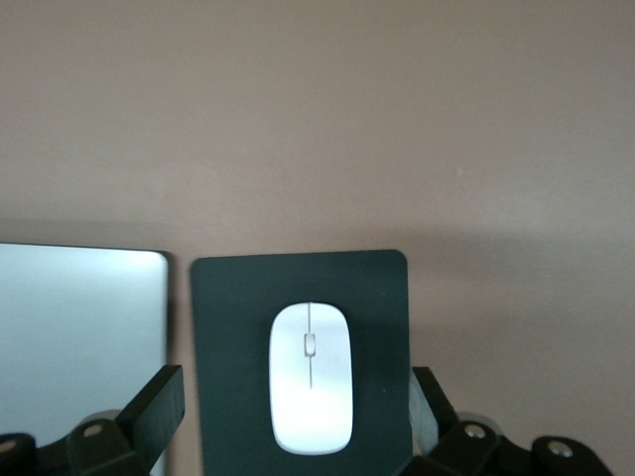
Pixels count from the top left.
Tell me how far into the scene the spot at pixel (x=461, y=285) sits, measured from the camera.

Close to 287 mm.

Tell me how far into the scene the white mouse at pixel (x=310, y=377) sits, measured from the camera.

About 276 mm from the camera.

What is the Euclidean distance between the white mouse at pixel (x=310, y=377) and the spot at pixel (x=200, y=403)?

90 mm

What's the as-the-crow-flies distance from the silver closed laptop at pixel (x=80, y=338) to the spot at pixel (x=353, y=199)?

About 226 mm, straight-line.

